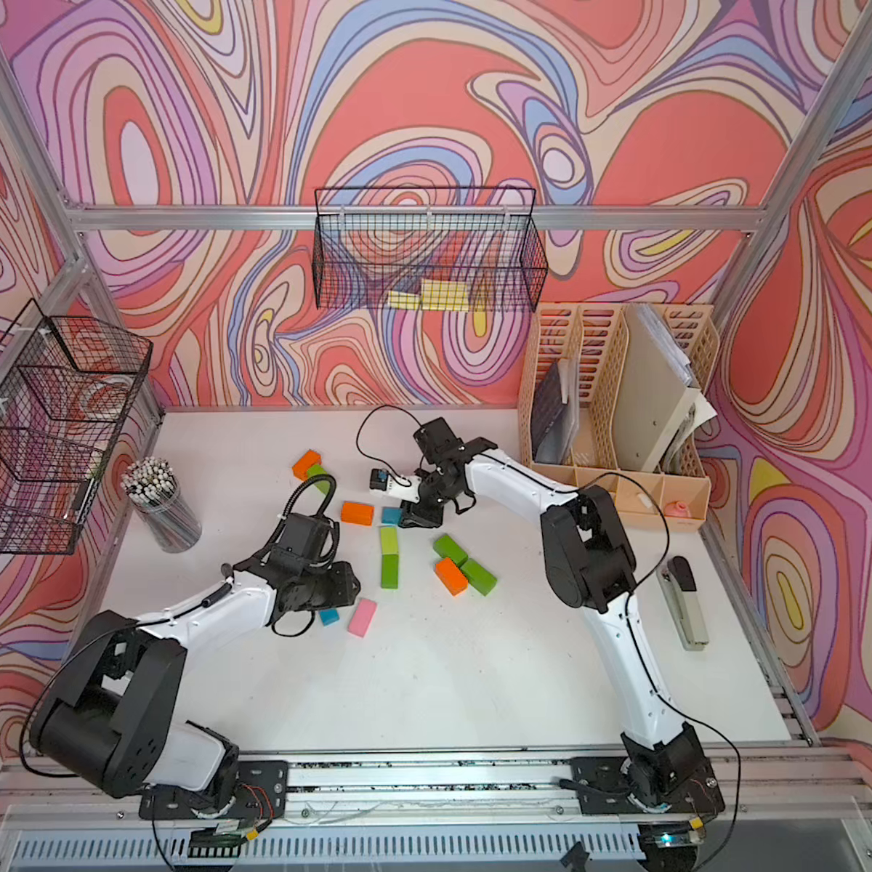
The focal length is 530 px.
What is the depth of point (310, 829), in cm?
72.1
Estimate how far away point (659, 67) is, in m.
0.777
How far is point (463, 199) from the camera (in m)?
0.925
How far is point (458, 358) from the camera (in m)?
1.177
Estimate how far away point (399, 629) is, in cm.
90.6
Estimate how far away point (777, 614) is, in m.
0.926
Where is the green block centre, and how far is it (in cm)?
(389, 565), 97.3 cm
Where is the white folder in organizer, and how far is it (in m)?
(658, 402), 0.883 m
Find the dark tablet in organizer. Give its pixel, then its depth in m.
(554, 429), 1.055 m
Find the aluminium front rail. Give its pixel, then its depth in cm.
(808, 786), 76.7 cm
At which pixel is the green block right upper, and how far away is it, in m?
(445, 546), 0.988 m
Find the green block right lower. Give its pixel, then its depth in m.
(482, 580), 0.954 m
